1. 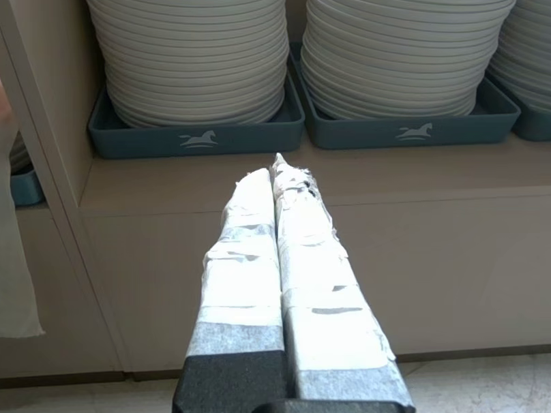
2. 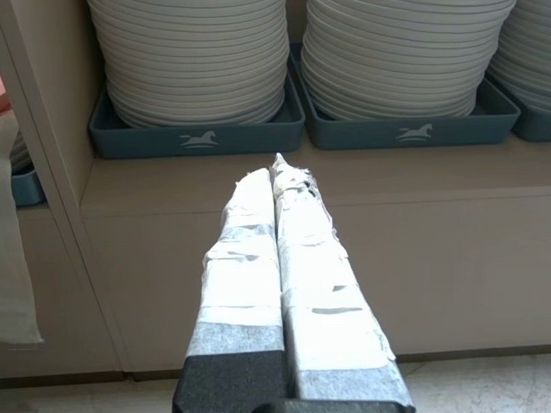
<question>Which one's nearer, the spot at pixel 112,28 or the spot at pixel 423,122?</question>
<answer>The spot at pixel 112,28</answer>
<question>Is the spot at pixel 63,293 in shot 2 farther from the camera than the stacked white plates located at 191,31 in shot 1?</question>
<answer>Yes</answer>
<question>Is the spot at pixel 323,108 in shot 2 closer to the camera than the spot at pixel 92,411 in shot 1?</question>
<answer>Yes</answer>
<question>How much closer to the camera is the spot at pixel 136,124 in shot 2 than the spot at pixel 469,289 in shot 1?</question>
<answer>4.4 inches</answer>
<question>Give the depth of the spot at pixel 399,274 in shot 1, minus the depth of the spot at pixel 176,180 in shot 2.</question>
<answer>3.7 inches</answer>
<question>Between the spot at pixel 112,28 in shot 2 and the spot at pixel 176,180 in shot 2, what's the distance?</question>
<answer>7.1 inches</answer>
